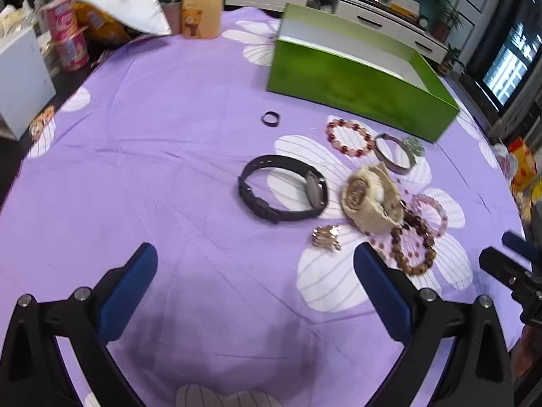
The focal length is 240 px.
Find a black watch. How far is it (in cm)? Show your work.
Location: (315, 182)
Endpoints: (238, 193), (325, 182)
Size in pixels = sqrt((325 - 238)**2 + (193 - 182)**2) = 88 px
Actual size ~ 7.0 cm
Distance from the camera = focal length * actual size / size in pixels = 240 * 7.0 / 88 = 19.1 cm
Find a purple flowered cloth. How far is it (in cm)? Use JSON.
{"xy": [255, 329], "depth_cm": 14.1}
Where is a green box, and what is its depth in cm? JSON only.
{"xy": [332, 61], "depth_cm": 23.8}
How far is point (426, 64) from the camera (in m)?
0.32
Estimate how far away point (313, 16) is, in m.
0.36
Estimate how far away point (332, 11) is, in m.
1.49
